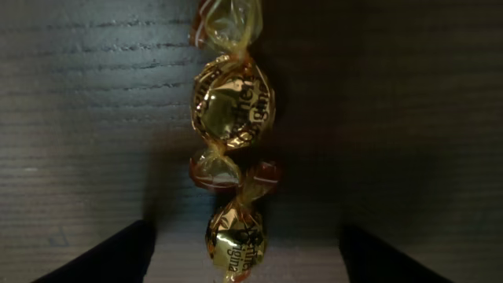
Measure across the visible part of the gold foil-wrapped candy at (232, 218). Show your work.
Real span ≈ 1.6 cm
Endpoints: (213, 215), (262, 225)
Span in the image = √((262 − 213)² + (225 − 215)²) = 50 px
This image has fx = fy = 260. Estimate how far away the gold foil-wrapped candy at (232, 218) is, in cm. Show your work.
Distance = focal length × real span ÷ span in the image = 260 × 1.6 ÷ 50 = 8.3 cm
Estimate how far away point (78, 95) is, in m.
0.077
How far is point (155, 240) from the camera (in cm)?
9.9
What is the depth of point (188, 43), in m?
0.071
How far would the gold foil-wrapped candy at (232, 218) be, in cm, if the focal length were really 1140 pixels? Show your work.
Distance = focal length × real span ÷ span in the image = 1140 × 1.6 ÷ 50 = 36.5 cm
